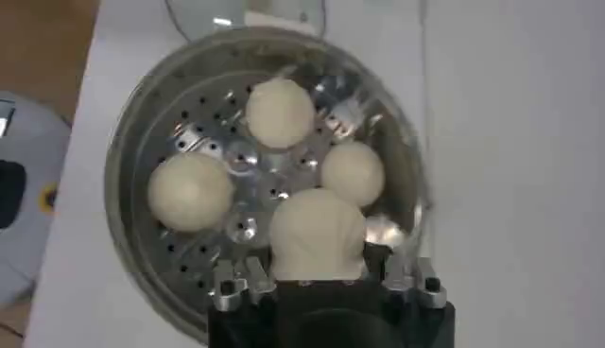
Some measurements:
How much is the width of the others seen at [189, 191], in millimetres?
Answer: 75 millimetres
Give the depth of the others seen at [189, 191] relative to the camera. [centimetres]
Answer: 26.8 centimetres
